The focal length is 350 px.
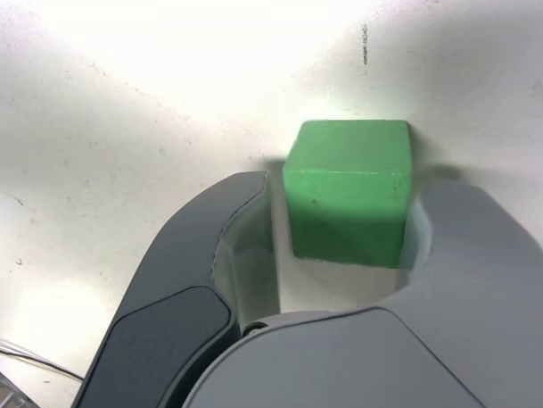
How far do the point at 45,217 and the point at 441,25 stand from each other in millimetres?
242

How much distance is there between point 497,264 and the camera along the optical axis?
6.9cm

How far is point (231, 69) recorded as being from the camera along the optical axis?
0.450ft

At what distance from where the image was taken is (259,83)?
13.8 centimetres

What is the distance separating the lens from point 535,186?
134 mm

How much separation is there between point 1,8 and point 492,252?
0.20m

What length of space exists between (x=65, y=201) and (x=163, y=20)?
0.14 metres

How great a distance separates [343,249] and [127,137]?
119 mm

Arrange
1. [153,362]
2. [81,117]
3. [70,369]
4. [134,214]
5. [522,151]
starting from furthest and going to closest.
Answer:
[70,369] > [134,214] > [81,117] > [522,151] > [153,362]

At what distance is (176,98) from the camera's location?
0.495 feet

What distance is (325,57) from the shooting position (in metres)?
0.13

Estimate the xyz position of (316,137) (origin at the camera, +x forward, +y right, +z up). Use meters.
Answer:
(0.126, 0.016, 0.024)

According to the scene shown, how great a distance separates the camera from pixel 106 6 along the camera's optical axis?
0.442 feet

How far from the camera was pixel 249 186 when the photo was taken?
11.1 centimetres

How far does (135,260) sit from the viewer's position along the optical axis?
0.23 metres

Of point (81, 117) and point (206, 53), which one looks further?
point (81, 117)

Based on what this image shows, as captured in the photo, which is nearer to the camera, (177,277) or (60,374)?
(177,277)

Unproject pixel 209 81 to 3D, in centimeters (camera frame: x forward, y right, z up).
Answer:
(14.2, -2.5, 5.0)

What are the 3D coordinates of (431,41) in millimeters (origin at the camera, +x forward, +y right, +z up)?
(115, 53, 54)

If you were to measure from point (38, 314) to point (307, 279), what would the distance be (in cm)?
27.1

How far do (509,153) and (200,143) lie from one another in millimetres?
126

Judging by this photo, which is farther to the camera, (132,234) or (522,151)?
(132,234)

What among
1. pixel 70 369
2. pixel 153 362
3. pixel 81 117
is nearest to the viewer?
pixel 153 362
